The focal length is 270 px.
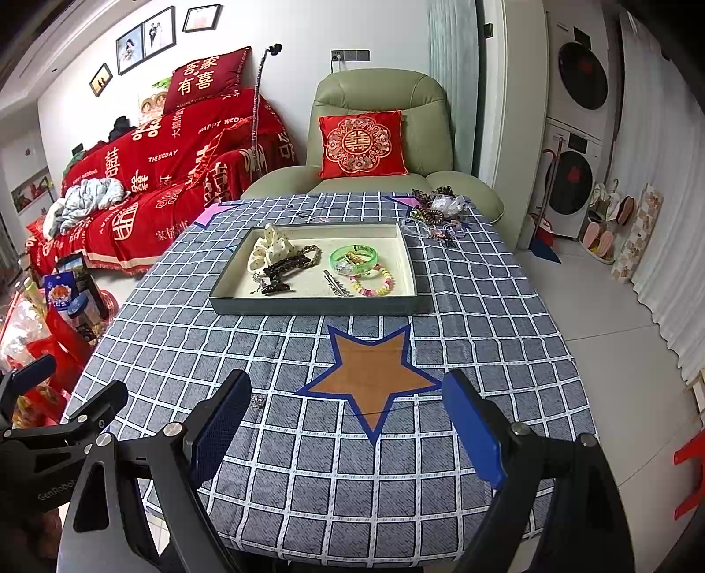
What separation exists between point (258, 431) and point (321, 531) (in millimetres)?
122

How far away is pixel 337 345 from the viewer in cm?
32.9

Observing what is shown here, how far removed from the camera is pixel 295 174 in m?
1.071

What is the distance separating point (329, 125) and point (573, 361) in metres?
1.353

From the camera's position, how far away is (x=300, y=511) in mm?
188

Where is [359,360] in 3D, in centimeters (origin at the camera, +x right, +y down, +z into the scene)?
(1.7, 6.9, 31.1)

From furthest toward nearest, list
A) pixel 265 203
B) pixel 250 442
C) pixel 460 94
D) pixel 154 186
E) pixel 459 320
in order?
1. pixel 154 186
2. pixel 460 94
3. pixel 265 203
4. pixel 459 320
5. pixel 250 442

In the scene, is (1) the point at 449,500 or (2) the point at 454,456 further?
(2) the point at 454,456

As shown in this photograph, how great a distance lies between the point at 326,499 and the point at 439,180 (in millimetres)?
1166

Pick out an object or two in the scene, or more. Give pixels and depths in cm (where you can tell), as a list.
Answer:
- beaded bracelet [374,283]
- green bangle [354,260]
- cream scrunchie [273,248]: 43.3 cm
- brown star [374,374]: 29.6 cm
- shallow grey tray [317,305]: 35.1 cm
- metal clip [334,283]: 40.5 cm

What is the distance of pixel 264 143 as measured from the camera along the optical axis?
4.260 feet

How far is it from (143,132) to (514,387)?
2.465 m

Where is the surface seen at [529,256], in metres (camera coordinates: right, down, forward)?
(1.179, -0.287, 1.429)

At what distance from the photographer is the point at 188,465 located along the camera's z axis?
0.060 metres

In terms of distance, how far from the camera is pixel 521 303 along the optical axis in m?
0.366

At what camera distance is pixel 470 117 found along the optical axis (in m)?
1.071

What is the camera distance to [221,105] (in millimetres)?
1286

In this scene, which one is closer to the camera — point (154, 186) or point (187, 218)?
point (187, 218)
